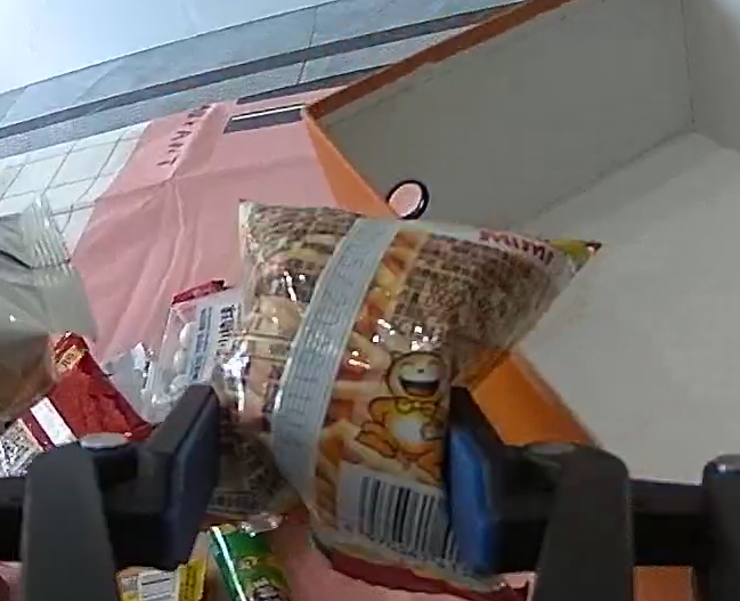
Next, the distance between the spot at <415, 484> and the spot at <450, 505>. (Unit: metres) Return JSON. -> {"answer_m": 0.006}
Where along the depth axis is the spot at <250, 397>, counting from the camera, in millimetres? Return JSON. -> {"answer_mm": 133}
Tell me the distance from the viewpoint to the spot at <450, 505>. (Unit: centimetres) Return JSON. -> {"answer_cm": 12.1}
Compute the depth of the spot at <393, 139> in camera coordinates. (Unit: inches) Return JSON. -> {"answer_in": 15.1}
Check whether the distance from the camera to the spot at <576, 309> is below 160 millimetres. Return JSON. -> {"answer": false}
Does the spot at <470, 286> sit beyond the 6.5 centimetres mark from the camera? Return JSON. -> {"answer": true}
